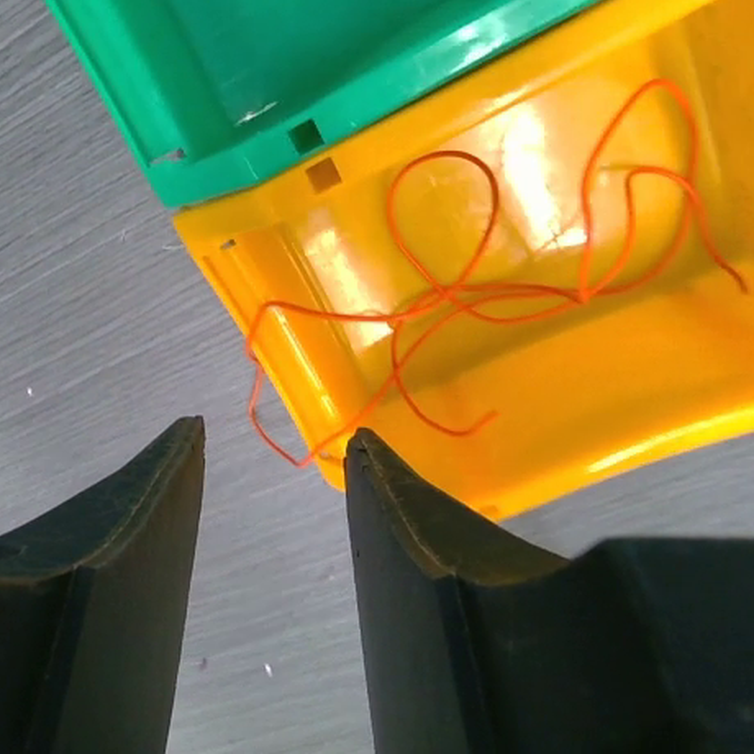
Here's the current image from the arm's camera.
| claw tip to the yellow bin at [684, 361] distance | 0.15 meters. |
